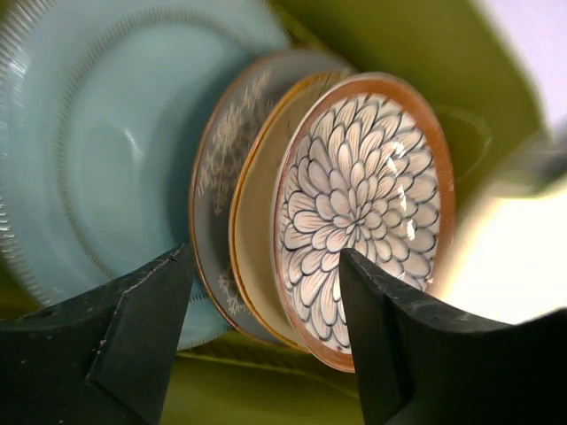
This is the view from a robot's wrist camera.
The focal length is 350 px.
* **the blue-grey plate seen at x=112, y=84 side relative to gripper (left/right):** left
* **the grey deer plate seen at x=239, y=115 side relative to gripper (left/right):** left
